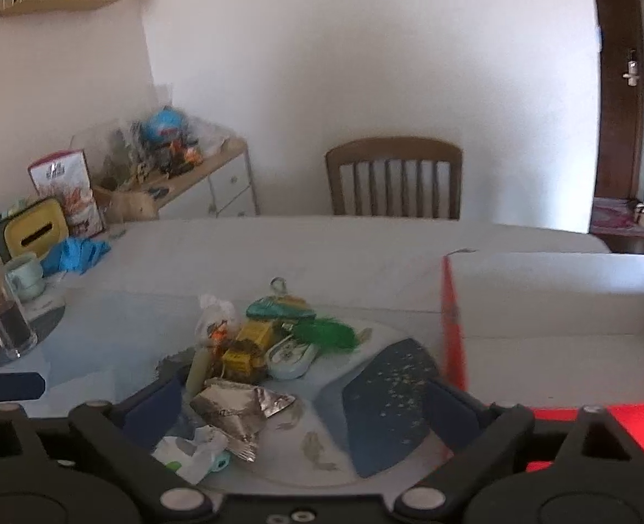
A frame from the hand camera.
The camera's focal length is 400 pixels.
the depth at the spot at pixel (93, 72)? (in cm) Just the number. 110.6
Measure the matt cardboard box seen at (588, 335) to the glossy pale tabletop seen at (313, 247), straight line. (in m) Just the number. 0.459
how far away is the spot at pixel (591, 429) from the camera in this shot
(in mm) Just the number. 73
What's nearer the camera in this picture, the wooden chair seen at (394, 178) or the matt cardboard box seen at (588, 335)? matt cardboard box
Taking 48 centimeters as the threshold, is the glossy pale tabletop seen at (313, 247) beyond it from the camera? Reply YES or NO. YES
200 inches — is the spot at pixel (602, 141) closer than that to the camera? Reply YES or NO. YES
